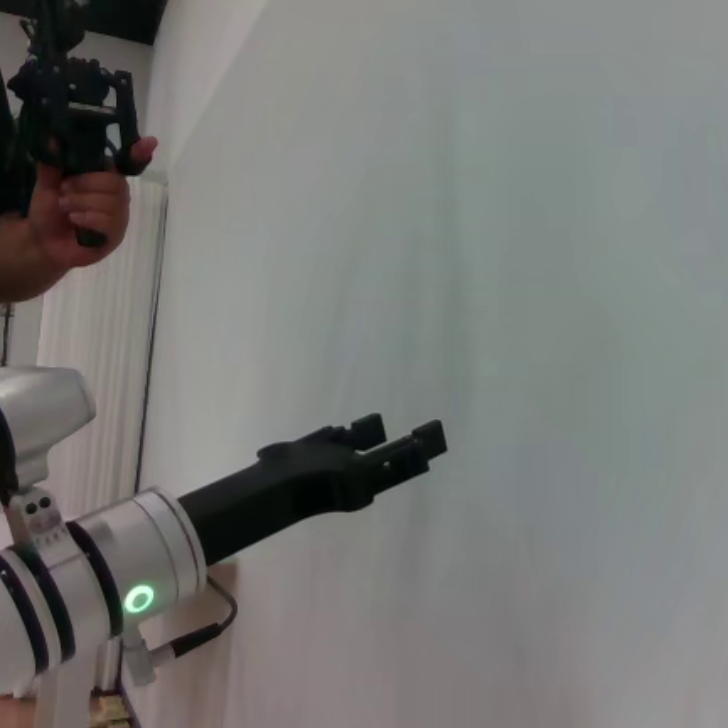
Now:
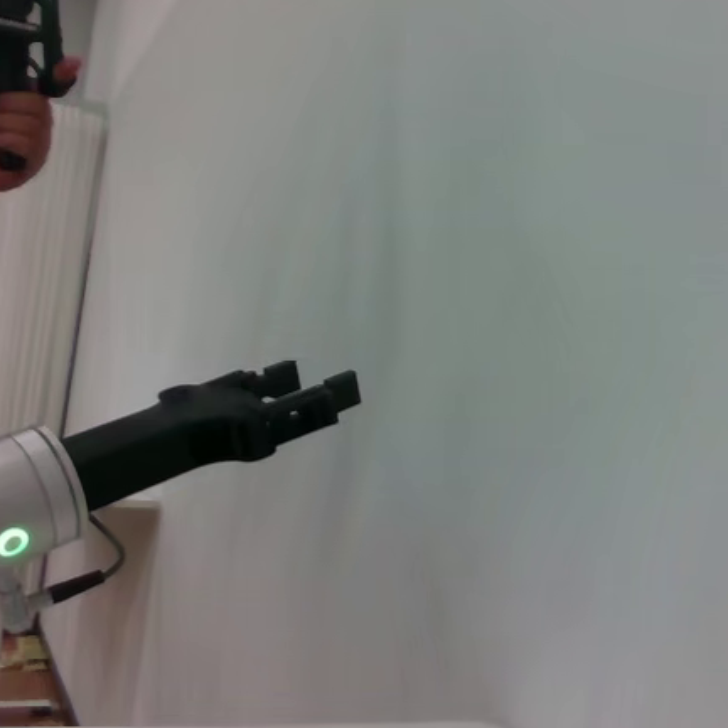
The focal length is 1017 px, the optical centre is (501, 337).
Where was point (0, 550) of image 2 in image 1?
[129, 606]
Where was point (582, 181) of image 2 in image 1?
[646, 226]
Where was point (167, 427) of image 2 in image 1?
[272, 482]
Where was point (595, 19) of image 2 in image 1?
[649, 72]
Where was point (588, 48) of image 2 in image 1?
[644, 99]
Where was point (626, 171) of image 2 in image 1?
[689, 214]
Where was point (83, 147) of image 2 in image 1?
[144, 216]
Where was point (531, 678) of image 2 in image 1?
[626, 713]
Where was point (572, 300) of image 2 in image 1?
[643, 341]
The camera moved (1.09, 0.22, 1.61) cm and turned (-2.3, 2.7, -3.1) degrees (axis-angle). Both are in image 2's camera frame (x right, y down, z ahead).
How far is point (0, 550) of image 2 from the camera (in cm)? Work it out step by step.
Match in image 1: (129, 606)
Lens distortion: small
Without the rotation = (129, 606) rotated by (2.3, -2.7, 3.1) degrees = (64, 545)
Disparity in x = 64 - 0 = 64 px
Pixels from centre = 64 - 501 = -437 px
Depth = (focal length · move right - pixels from centre · move ahead) / disparity = (1017 · 1.09 - (-437) · 1.61) / 64 = (1108.53 - (-703.57)) / 64 = 1812.1 / 64 = 28.3 cm
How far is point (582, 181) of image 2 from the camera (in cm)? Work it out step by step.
Match in image 1: (646, 226)
Lens distortion: small
Without the rotation = (646, 226) rotated by (2.3, -2.7, 3.1) degrees = (605, 192)
Disparity in x = 605 - 582 = 23 px
Pixels from centre = 605 - 501 = 104 px
Depth = (focal length · move right - pixels from centre · move ahead) / disparity = (1017 · 1.09 - 104 · 1.61) / 23 = (1108.53 - 167.44) / 23 = 941.09 / 23 = 40.9 cm
